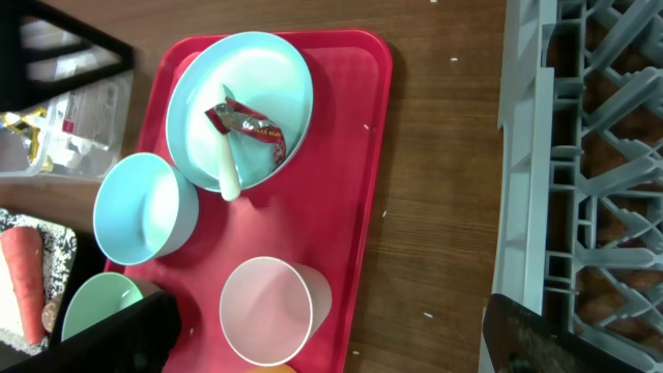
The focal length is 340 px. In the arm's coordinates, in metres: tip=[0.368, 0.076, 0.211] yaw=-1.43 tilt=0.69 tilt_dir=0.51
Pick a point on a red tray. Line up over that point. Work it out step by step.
Red tray: at (295, 219)
Going straight down, the gripper lands at: (399, 274)
Error right in the picture ≈ -0.102 m
Error up in the picture ≈ 0.052 m
Picture right, in the arm's axes = (cos(yaw), sin(yaw)) = (cos(-1.43), sin(-1.43)) = (0.140, -0.990)
Picture up, in the arm's axes = (-sin(yaw), cos(yaw)) = (0.990, 0.140)
Move = error right × picture right + error up × picture up = -0.102 × (0.140, -0.990) + 0.052 × (0.990, 0.140) = (0.037, 0.108) m
Goal = tip + move = (0.368, 0.076) + (0.037, 0.108) = (0.405, 0.184) m
Distance to move = √(0.037² + 0.108²) = 0.114 m
Lined up already (within 0.02 m)? 0.114 ≥ 0.02, so no
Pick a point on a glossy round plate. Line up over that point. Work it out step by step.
Glossy round plate: at (252, 67)
Going straight down, the gripper lands at: (399, 274)
Error right in the picture ≈ -0.160 m
Error up in the picture ≈ 0.230 m
Picture right, in the arm's axes = (cos(yaw), sin(yaw)) = (cos(-1.43), sin(-1.43)) = (0.140, -0.990)
Picture up, in the arm's axes = (-sin(yaw), cos(yaw)) = (0.990, 0.140)
Move = error right × picture right + error up × picture up = -0.160 × (0.140, -0.990) + 0.230 × (0.990, 0.140) = (0.205, 0.191) m
Goal = tip + move = (0.368, 0.076) + (0.205, 0.191) = (0.573, 0.267) m
Distance to move = √(0.205² + 0.191²) = 0.280 m
Lined up already (within 0.02 m)? 0.280 ≥ 0.02, so no
